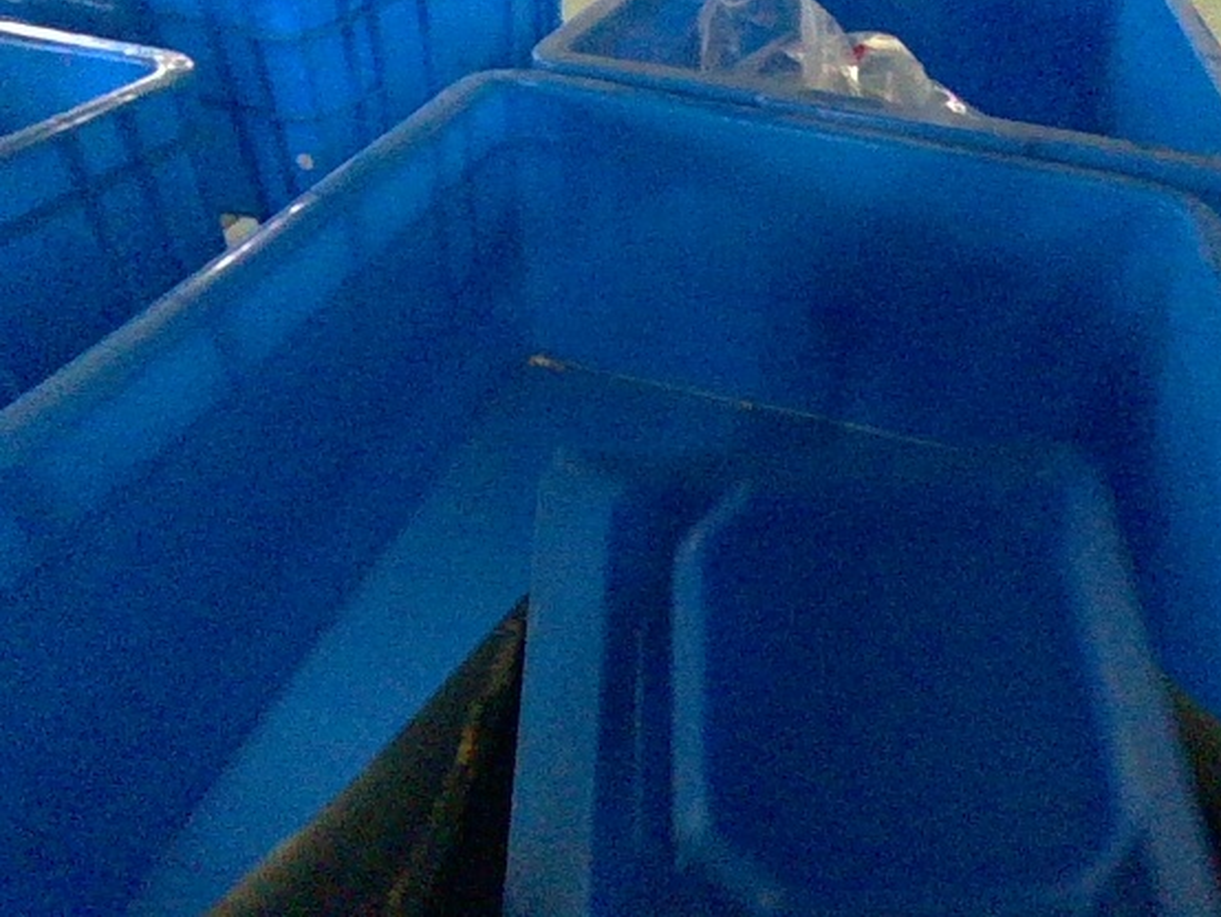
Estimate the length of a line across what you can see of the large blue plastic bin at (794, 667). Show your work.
Actual size ≈ 4.6 cm
Endpoints: (527, 667), (1151, 667)
Size in the image = 1151 − 527 = 624 px
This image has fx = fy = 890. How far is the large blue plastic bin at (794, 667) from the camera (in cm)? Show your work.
Distance = focal length × actual size / size in the image = 890 × 4.6 / 624 = 6.6 cm
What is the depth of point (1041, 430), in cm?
42.7
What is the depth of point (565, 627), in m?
0.07
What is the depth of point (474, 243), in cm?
40.4
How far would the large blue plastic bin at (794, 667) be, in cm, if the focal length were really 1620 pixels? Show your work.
Distance = focal length × actual size / size in the image = 1620 × 4.6 / 624 = 11.9 cm
